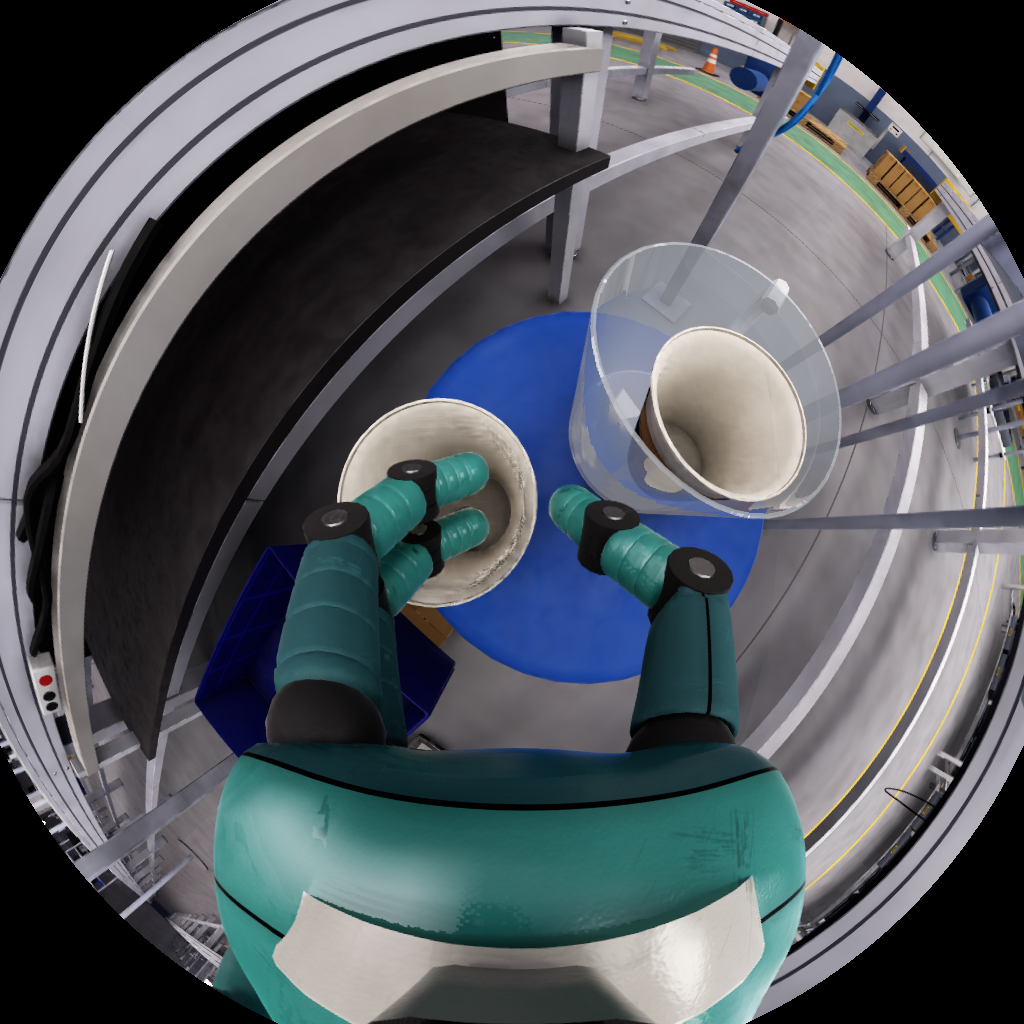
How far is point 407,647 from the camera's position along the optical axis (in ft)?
1.37

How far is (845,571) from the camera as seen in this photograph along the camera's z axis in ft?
2.45

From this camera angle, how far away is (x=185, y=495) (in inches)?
13.09

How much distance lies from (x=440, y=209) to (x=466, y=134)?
28.4cm

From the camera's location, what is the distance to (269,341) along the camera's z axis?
0.33 meters

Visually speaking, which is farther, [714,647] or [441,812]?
[714,647]

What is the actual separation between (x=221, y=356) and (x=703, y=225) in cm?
96.7

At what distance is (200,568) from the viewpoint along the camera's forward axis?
33.3 centimetres

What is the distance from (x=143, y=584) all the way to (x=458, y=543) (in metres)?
0.68

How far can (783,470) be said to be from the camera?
0.427ft

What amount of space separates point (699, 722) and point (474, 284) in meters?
1.08

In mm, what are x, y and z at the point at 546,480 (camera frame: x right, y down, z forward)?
(25, -23, 249)

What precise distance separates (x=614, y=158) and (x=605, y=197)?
36.8 centimetres

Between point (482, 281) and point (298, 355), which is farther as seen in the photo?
point (482, 281)

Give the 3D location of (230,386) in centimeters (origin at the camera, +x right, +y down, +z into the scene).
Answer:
(-39.2, -17.5, 33.5)

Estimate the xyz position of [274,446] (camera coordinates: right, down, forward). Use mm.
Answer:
(-297, -82, 346)

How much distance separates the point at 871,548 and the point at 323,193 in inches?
56.58

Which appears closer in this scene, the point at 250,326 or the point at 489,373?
the point at 489,373

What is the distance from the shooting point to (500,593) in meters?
0.25

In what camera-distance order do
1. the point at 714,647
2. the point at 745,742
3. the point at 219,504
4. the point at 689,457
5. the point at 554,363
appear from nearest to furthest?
the point at 714,647
the point at 689,457
the point at 554,363
the point at 219,504
the point at 745,742

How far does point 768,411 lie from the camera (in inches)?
5.82

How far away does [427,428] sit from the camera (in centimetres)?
16.3

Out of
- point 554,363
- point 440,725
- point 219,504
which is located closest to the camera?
point 554,363
